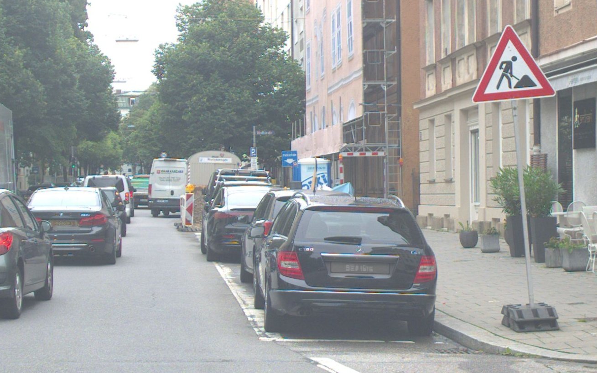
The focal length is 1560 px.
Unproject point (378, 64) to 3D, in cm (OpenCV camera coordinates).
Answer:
(260, -392, 5084)

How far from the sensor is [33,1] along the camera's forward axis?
61.1 metres

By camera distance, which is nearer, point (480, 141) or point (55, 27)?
point (480, 141)

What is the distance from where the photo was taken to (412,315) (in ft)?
51.7

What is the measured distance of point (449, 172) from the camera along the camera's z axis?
4633 cm

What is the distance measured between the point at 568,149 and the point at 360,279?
1700cm

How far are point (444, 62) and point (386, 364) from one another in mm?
33567

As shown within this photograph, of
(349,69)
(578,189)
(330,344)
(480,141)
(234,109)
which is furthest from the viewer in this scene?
(234,109)

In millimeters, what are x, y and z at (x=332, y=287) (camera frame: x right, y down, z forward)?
(332, 988, 15469)

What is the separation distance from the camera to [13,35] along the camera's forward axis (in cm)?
5912

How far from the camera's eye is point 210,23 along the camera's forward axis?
256ft

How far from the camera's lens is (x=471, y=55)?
1618 inches

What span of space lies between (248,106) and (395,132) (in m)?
18.9

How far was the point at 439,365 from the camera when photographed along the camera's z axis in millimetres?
13389

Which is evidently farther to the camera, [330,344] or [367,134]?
[367,134]

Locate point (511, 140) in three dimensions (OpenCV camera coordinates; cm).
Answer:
(507, -110, 3743)

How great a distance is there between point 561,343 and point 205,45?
6204cm

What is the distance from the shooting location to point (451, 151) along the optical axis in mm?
44723

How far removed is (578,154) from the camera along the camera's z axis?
103ft

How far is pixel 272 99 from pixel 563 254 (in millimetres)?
53017

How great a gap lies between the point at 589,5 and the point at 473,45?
11244mm

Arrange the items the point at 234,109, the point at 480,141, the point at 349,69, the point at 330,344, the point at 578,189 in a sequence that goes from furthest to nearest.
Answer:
1. the point at 234,109
2. the point at 349,69
3. the point at 480,141
4. the point at 578,189
5. the point at 330,344

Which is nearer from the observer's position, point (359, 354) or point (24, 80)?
point (359, 354)
